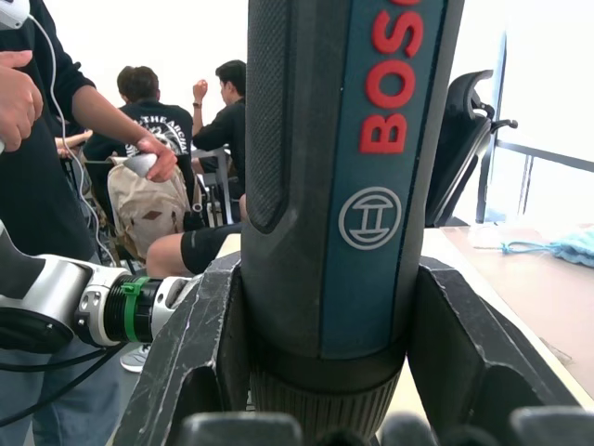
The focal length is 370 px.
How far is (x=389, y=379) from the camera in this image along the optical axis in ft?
0.26

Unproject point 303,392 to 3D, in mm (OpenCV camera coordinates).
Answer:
(0, 36, 76)

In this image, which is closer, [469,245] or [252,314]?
[252,314]

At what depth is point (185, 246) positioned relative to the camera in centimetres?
121.6

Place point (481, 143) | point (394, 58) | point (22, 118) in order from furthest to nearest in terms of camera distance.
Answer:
point (481, 143)
point (22, 118)
point (394, 58)

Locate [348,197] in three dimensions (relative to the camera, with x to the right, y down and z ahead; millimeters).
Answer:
(8, -4, 60)

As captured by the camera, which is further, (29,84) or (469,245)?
(469,245)

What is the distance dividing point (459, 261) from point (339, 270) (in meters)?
0.54

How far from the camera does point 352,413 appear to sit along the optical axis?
7.8 centimetres

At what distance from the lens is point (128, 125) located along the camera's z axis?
32.10 inches

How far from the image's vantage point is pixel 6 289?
0.950ft

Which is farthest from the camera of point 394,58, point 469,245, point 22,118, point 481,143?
point 481,143

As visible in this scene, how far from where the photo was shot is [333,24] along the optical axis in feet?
0.17

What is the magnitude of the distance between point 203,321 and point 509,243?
2.134 feet

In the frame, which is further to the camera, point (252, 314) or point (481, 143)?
point (481, 143)

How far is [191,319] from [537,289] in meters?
0.52

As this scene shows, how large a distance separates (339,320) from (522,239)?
0.67m

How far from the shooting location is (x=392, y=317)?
7.4cm

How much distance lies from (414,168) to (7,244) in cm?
34.0

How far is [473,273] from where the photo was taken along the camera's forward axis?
512 millimetres

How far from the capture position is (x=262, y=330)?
75 millimetres

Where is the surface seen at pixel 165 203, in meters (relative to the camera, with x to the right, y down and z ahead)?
(-0.482, -0.055, 1.295)

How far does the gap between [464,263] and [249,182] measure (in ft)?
1.78
